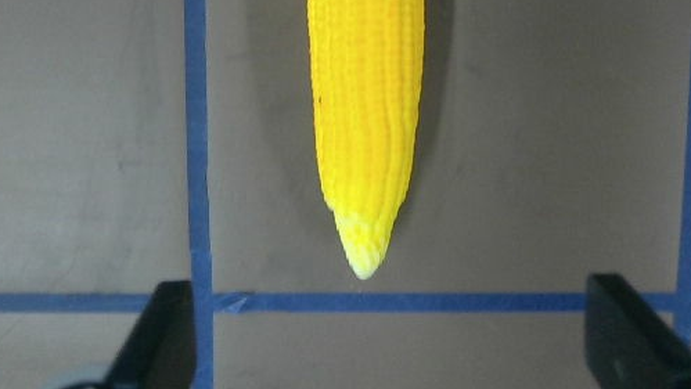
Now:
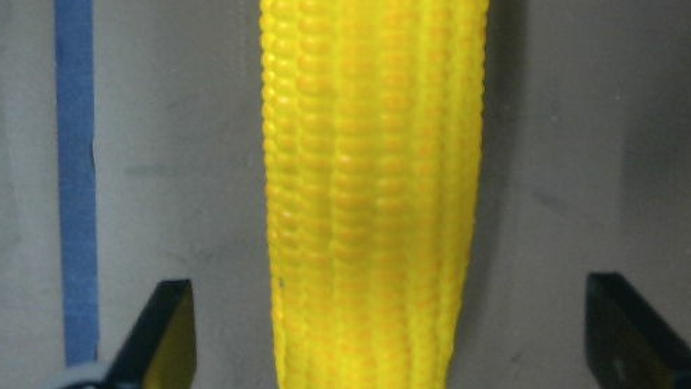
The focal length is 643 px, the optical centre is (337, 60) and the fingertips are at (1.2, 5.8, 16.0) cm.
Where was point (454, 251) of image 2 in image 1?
[410, 74]
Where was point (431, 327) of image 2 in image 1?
[400, 116]
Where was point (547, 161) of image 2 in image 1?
[470, 45]
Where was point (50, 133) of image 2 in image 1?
[180, 35]
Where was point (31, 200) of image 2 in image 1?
[168, 76]
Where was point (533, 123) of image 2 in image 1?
[461, 22]
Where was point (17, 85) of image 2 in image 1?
[161, 6]
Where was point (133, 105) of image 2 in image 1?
[229, 18]
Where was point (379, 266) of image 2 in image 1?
[371, 75]
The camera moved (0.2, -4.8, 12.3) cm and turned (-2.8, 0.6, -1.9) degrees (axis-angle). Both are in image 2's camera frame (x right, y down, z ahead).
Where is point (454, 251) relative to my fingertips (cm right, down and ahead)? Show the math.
In image 1: (410, 74)
Lens distortion: small
Corrected for the turn = (410, 74) rotated by (2.8, -0.6, 1.9) degrees = (403, 45)
Shift in y = 45 - 251 = -206 px
Pixels from centre = 45 - 60 = -15 px
Depth = (focal length × move down - pixels from centre × move ahead) / shift = (643 × (-4.8) - (-15) × 12.3) / (-206) = (-3086.4 - (-184.5)) / (-206) = -2901.9 / (-206) = 14.1 cm
Right of the camera = (x - centre x) × depth / focal length = (454 - 337) × 14.1 / 643 = 2.6 cm
Down from the camera = (y - centre y) × depth / focal length = (251 - 60) × 14.1 / 643 = 4.2 cm
From the fingertips = (right, down, depth) - fingertips = (2.6, 4.2, 14.1) - (1.2, 5.8, 16.0) = (1.4, -1.6, -1.9) cm
Would closing now pinch that exact spot? maybe
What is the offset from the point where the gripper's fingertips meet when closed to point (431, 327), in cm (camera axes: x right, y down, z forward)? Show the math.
In image 1: (400, 116)
Lens distortion: small
Corrected for the turn = (400, 116) rotated by (2.8, -0.6, 1.9) degrees = (392, 86)
Shift in y = 86 - 327 = -241 px
Pixels from centre = 86 - 60 = 26 px
Depth = (focal length × move down - pixels from centre × move ahead) / shift = (643 × (-4.8) - 26 × 12.3) / (-241) = (-3086.4 - 319.8) / (-241) = -3406.2 / (-241) = 14.1 cm
Right of the camera = (x - centre x) × depth / focal length = (431 - 337) × 14.1 / 643 = 2.1 cm
Down from the camera = (y - centre y) × depth / focal length = (327 - 60) × 14.1 / 643 = 5.9 cm
From the fingertips = (right, down, depth) - fingertips = (2.1, 5.9, 14.1) - (1.2, 5.8, 16.0) = (0.9, 0.1, -1.9) cm
Would closing now pinch that exact spot? yes
